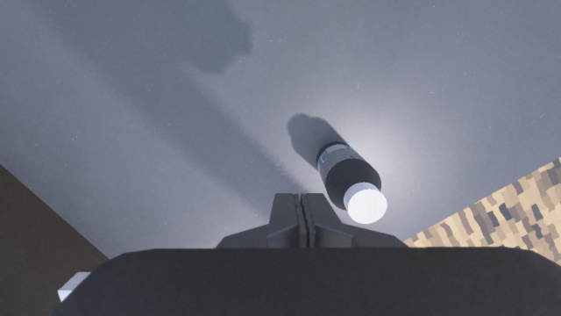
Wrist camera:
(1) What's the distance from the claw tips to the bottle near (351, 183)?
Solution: ~10.2 cm
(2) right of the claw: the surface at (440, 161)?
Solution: yes
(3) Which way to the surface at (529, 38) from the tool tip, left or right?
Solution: right
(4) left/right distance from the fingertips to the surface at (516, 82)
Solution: 25.8 cm to the right
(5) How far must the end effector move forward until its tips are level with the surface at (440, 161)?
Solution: ~17.7 cm
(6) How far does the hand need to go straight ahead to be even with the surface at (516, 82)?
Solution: ~17.4 cm
